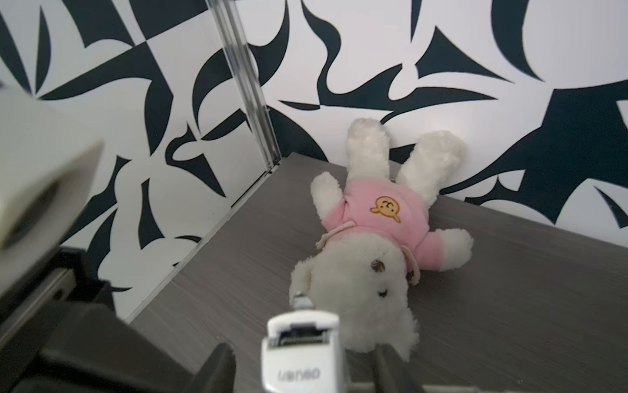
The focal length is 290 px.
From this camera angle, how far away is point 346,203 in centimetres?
38.6

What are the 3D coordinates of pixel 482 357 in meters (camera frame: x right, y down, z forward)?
(0.183, 0.163, 0.320)

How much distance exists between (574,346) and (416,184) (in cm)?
23.0

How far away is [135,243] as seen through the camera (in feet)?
1.60

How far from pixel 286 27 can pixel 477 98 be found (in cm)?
30.8

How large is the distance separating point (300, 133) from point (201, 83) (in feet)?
0.68

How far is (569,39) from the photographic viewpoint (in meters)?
0.30

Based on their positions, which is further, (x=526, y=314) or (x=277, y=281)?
(x=277, y=281)

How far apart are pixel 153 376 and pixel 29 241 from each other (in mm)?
59

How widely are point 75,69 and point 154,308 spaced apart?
1.075 feet

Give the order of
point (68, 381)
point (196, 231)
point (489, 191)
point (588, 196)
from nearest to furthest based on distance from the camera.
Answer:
point (68, 381) → point (588, 196) → point (489, 191) → point (196, 231)

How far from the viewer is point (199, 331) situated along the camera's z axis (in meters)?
0.41

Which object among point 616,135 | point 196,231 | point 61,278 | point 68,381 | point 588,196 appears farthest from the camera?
point 196,231

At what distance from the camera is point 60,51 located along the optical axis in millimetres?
350

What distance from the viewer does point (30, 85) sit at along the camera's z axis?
337 mm

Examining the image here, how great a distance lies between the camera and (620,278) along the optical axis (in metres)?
0.35

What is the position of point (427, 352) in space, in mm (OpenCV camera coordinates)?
(128, 164, 335)

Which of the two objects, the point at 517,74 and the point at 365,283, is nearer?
the point at 365,283

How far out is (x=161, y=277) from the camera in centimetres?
54.3

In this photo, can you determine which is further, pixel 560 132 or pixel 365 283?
pixel 560 132

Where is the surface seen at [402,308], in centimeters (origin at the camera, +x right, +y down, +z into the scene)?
(9.1, 10.7, 30.1)

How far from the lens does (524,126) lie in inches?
14.55

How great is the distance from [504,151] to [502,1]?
17.4 cm
